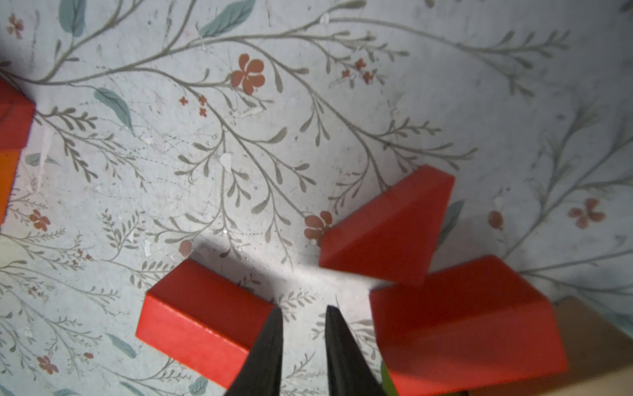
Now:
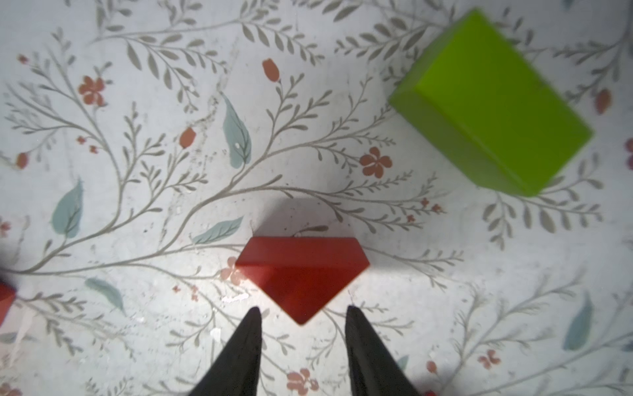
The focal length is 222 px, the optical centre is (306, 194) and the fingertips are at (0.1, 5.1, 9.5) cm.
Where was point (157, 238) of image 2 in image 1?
[162, 31]
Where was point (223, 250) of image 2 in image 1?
[234, 46]
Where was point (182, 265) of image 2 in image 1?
[189, 67]
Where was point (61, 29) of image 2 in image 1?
out of view
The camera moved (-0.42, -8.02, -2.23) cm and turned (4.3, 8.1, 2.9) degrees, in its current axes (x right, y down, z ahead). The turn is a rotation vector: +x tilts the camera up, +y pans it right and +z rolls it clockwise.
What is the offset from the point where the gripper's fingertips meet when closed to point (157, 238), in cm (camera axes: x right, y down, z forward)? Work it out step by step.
Match in image 1: (162, 31)
Lens distortion: small
With the camera's turn undone = (162, 31) rotated by (-4.3, -8.1, -2.9) degrees = (114, 48)
Disparity in y = 48 − 238 = -190 px
Pixels from centre = 48 − 194 = -146 px
Depth = (focal length × move down − pixels from centre × move ahead) / disparity = (222 × (-8.02) − (-146) × (-2.23)) / (-190) = (-1780.44 − 325.58) / (-190) = -2106.02 / (-190) = 11.1 cm
Right of the camera = (x − centre x) × depth / focal length = (157 − 306) × 11.1 / 222 = -7.4 cm
Down from the camera = (y − centre y) × depth / focal length = (238 − 194) × 11.1 / 222 = 2.2 cm
Offset = (right, down, depth) − fingertips = (-7.4, 2.2, 11.1) − (0.1, 5.1, 9.5) = (-7.5, -2.9, 1.6) cm
Would the fingertips close on that exact spot? no
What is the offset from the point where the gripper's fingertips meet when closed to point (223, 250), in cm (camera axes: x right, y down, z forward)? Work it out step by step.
Match in image 1: (234, 46)
Lens distortion: small
With the camera's turn undone = (234, 46) rotated by (-4.3, -8.1, -2.9) degrees = (194, 66)
Disparity in y = 66 − 250 = -184 px
Pixels from centre = 66 − 194 = -128 px
Depth = (focal length × move down − pixels from centre × move ahead) / disparity = (222 × (-8.02) − (-128) × (-2.23)) / (-184) = (-1780.44 − 285.44) / (-184) = -2065.88 / (-184) = 11.2 cm
Right of the camera = (x − centre x) × depth / focal length = (223 − 306) × 11.2 / 222 = -4.2 cm
Down from the camera = (y − centre y) × depth / focal length = (250 − 194) × 11.2 / 222 = 2.8 cm
Offset = (right, down, depth) − fingertips = (-4.2, 2.8, 11.2) − (0.1, 5.1, 9.5) = (-4.3, -2.3, 1.7) cm
Would the fingertips close on that exact spot? no
